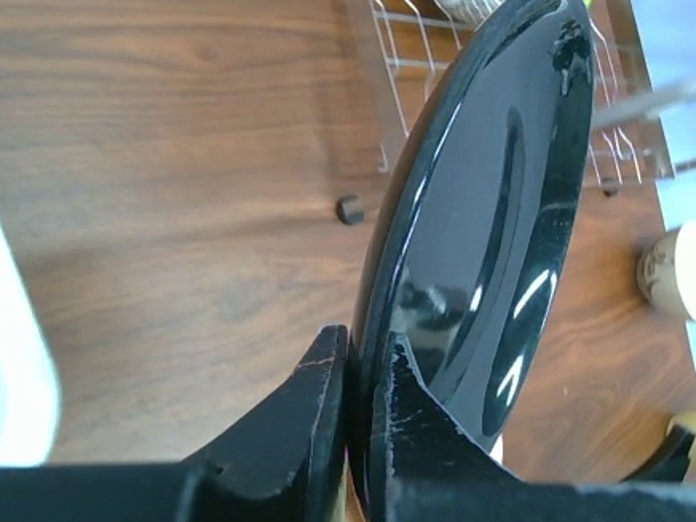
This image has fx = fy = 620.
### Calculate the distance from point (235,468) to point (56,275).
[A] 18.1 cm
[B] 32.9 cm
[B] 32.9 cm

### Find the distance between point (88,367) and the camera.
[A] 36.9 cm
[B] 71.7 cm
[A] 36.9 cm

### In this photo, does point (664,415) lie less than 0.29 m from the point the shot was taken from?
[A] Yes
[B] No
[B] No

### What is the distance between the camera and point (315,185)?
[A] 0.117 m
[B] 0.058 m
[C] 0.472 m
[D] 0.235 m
[C] 0.472 m

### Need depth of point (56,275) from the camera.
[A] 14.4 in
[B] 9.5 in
[A] 14.4 in

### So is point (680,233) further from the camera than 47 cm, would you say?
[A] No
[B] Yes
[B] Yes

